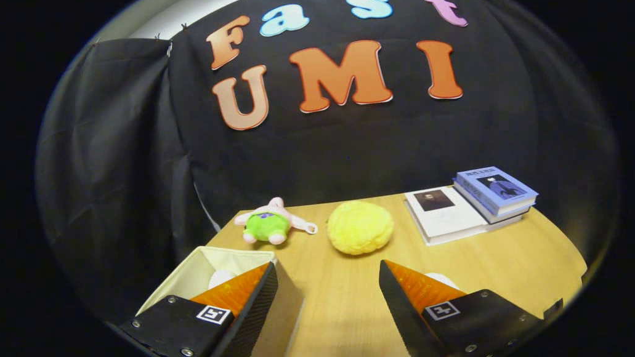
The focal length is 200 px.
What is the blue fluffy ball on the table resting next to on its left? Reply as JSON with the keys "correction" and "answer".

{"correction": "The fluffy ball is yellow, not blue.", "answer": "a pink and green plush toy"}

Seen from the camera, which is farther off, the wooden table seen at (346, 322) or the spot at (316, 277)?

the spot at (316, 277)

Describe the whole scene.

A two-fingered gripper with orange inner surfaces reaches over a light wooden table. On the table are a pink and green plush toy, a fluffy yellow ball, some books and an open beige box. Behind it hangs a dark cloth with colourful letters on it.

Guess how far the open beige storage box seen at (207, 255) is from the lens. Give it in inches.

13.6 inches

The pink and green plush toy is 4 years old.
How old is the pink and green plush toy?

4 years

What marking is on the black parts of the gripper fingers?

Black-and-white square markers

